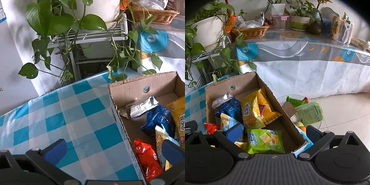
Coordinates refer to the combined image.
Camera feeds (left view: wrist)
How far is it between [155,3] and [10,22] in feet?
1.61

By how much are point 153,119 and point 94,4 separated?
0.31 metres

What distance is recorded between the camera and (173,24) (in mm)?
450

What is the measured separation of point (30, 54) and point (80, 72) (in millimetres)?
410

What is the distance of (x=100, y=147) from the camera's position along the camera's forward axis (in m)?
0.30

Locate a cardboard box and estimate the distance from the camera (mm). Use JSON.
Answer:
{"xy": [131, 86], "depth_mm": 326}

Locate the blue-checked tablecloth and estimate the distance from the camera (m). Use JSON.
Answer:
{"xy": [69, 115], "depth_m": 0.390}

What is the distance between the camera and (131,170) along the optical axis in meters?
0.24

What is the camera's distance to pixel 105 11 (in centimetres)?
36.0

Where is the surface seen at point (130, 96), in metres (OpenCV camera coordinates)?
(0.091, 0.008, 0.340)

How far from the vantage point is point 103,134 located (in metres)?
0.32

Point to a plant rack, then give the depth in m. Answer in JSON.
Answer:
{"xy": [84, 35], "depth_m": 0.404}

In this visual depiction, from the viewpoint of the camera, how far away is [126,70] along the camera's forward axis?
51.6cm

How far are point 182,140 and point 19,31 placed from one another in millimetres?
482

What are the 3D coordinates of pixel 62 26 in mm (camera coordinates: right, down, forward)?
(-70, -148, 302)

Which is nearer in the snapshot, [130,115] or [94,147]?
[130,115]

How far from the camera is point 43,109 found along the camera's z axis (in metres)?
0.44

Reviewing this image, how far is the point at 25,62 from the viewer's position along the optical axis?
40.5 centimetres

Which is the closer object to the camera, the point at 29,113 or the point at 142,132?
the point at 142,132

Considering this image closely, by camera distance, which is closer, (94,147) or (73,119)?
(94,147)
